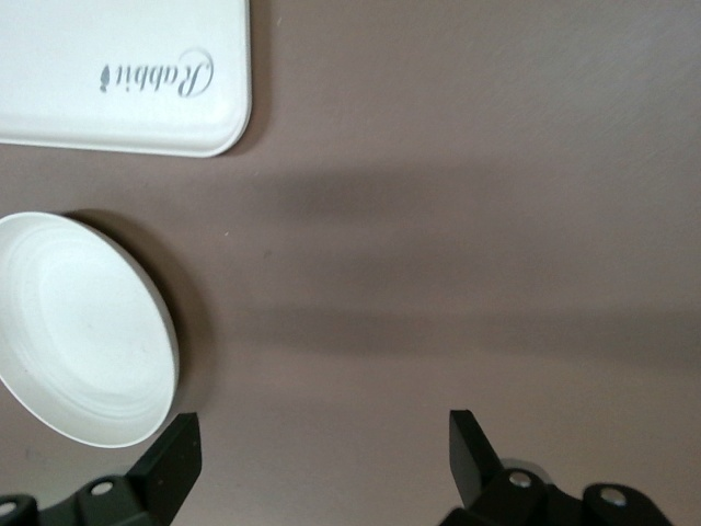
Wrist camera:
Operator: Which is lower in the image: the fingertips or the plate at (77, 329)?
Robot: The fingertips are lower in the image.
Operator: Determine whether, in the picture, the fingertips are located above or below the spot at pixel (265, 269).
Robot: The fingertips appear below the spot at pixel (265, 269) in the picture.
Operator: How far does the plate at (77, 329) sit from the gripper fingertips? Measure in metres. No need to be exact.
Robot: Estimated at 0.29 m.
